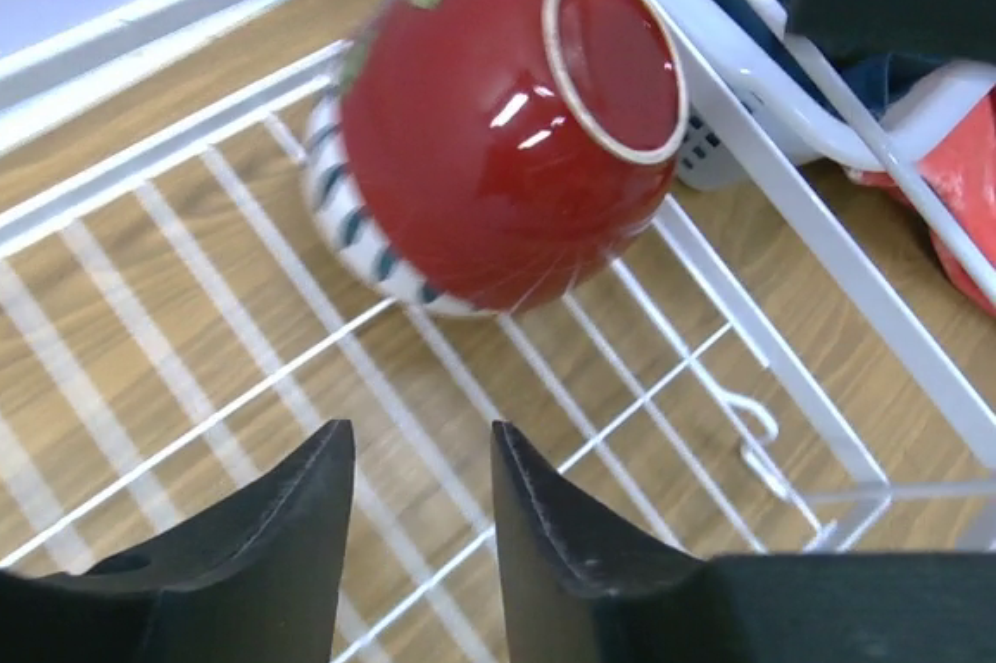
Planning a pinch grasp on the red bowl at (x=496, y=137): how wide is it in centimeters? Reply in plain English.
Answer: 11.9cm wide.
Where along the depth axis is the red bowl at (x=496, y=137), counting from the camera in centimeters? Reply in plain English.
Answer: Looks like 17.6cm.
